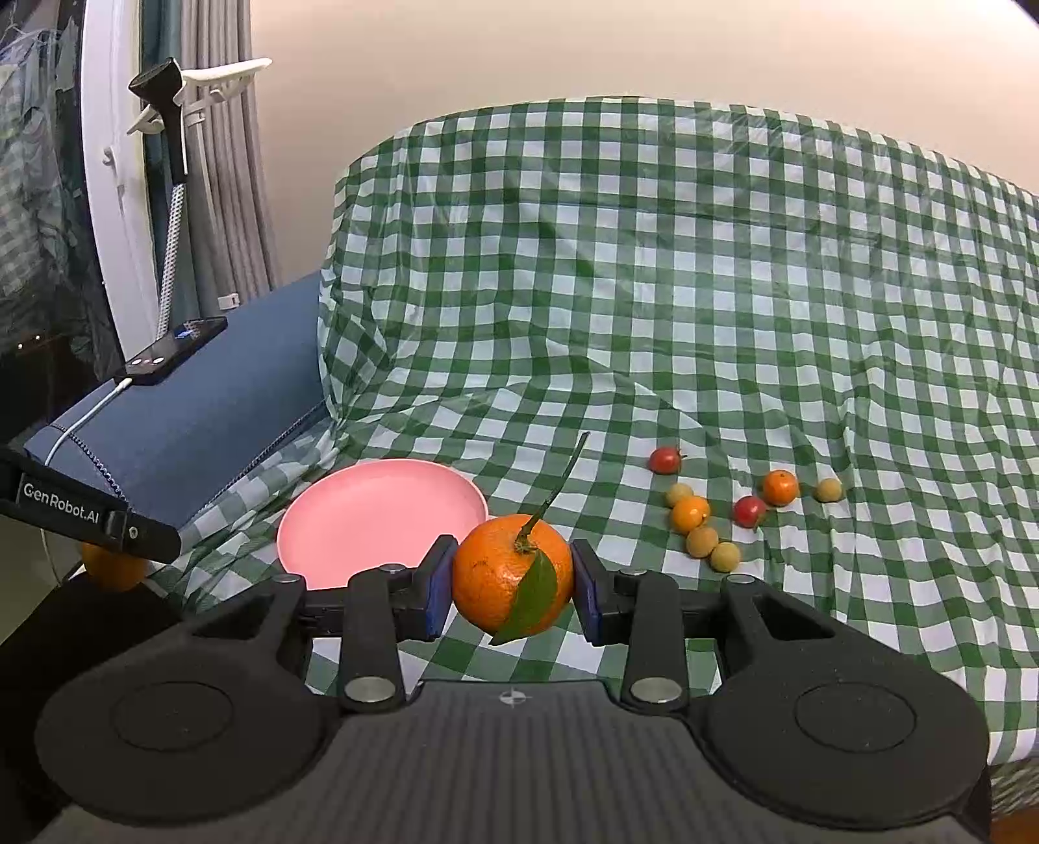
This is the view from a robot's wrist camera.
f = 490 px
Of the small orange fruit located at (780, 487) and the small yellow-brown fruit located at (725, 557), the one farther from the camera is the small orange fruit.
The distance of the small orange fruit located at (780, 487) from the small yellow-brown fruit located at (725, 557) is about 11.9 centimeters.
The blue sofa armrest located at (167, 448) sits 36.9 centimeters from the camera.
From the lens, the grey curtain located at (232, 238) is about 90.5 centimeters away.
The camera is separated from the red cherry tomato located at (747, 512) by 42.1 centimeters.
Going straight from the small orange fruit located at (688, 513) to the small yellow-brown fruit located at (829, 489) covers 17.9 centimeters.
